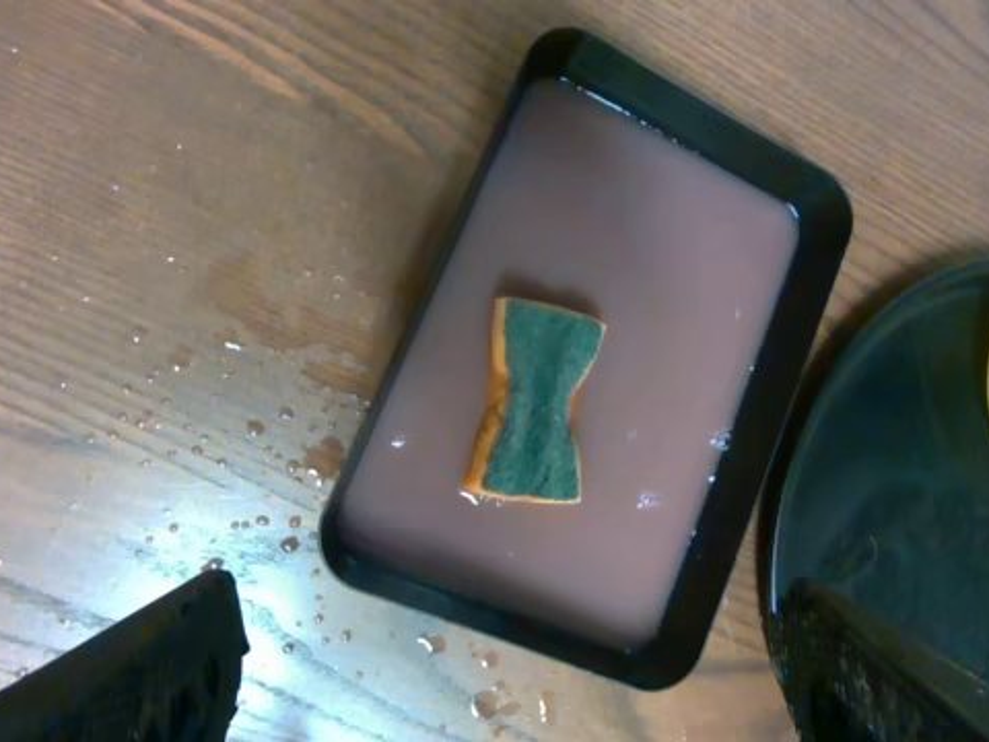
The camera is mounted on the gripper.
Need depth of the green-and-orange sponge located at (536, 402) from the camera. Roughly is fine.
31 centimeters
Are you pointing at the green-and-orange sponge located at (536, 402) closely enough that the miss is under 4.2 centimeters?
No
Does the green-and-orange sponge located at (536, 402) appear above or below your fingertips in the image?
Above
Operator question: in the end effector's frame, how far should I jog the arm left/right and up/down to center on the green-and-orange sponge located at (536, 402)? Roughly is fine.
Right by 1 centimeter, down by 8 centimeters
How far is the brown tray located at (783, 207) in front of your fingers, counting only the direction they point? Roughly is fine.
30 centimeters
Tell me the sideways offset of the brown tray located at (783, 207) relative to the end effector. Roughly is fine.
Right by 15 centimeters
